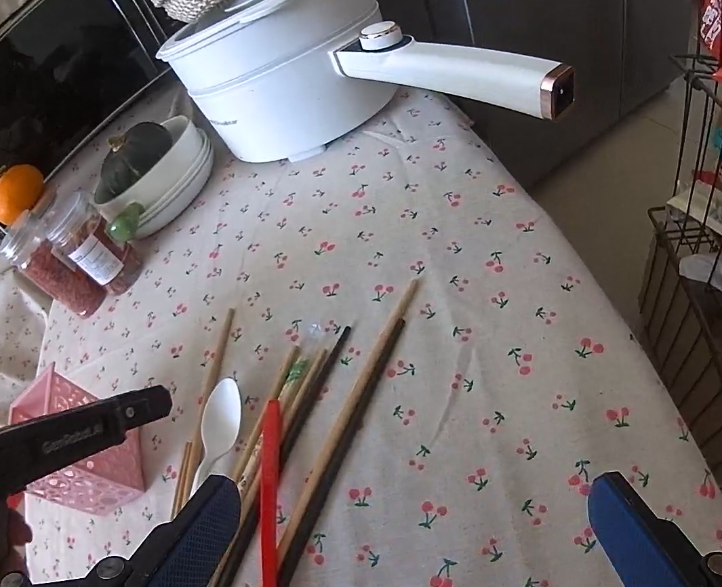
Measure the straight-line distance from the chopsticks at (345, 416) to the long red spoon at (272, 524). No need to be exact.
8 cm
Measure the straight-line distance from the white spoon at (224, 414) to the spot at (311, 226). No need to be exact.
18 cm
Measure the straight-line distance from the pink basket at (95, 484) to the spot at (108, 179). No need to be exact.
34 cm
